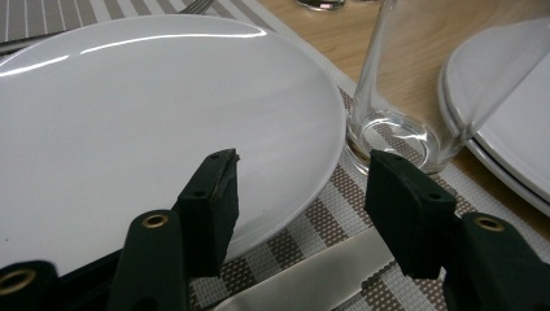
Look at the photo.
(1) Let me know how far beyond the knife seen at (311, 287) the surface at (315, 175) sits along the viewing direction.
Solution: 2.2 cm
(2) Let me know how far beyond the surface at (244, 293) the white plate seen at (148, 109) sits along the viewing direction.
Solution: 6.3 cm
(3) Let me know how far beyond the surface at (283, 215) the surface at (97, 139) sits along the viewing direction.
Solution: 3.4 cm
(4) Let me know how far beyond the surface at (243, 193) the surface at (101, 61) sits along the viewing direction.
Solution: 5.7 cm
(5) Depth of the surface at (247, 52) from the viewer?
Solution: 20.5 cm
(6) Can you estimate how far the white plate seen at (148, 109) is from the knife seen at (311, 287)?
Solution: 13.2 cm
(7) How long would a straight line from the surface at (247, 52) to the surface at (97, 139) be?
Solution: 11.4 cm
